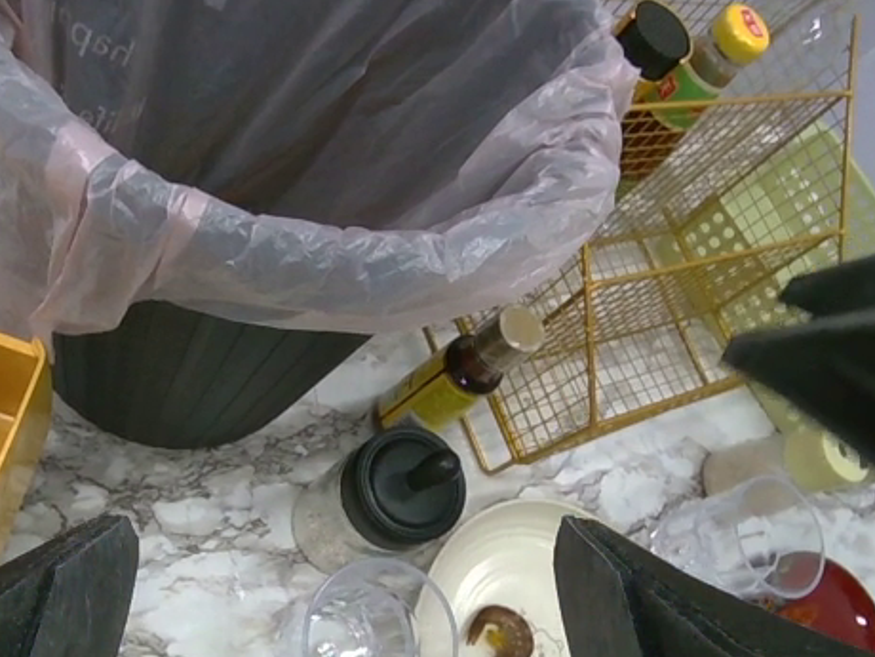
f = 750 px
Which side of the yellow cap located at column 740, row 33 is the midpoint between the yellow cap located at column 740, row 33 and the sauce bottle located at column 466, row 370, right or left?
left
For someone standing behind the camera and facing the same way, is the sauce bottle located at column 466, row 370 to their left or right of the yellow cap located at column 740, row 33?
left
